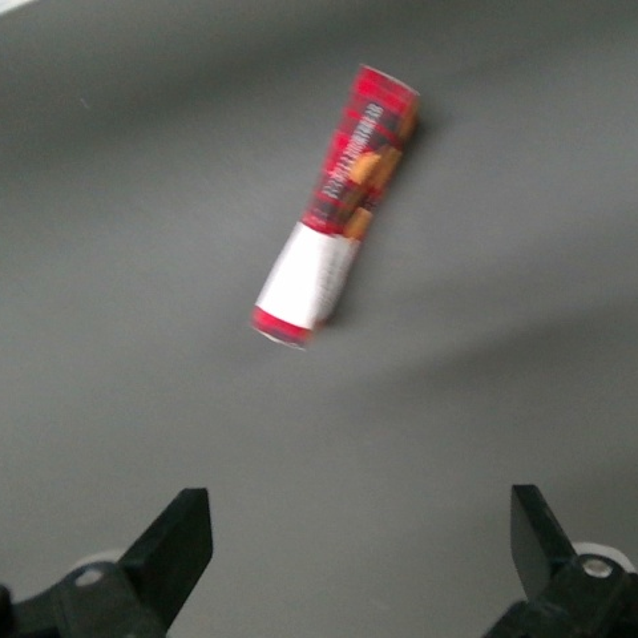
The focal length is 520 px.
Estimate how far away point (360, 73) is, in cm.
45.6
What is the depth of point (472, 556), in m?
0.555
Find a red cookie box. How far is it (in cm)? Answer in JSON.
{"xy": [339, 206], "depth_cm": 37.7}
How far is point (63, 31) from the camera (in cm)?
45.3
